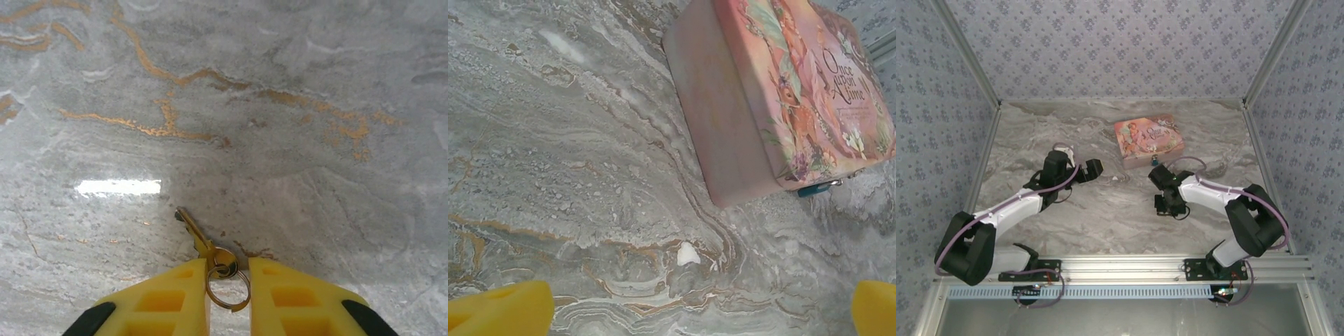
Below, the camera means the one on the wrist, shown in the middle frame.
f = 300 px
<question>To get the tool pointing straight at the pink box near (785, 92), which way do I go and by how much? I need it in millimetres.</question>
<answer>62 millimetres right, 38 millimetres up.</answer>
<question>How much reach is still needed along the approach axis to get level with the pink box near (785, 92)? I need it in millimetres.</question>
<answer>Approx. 159 millimetres.</answer>
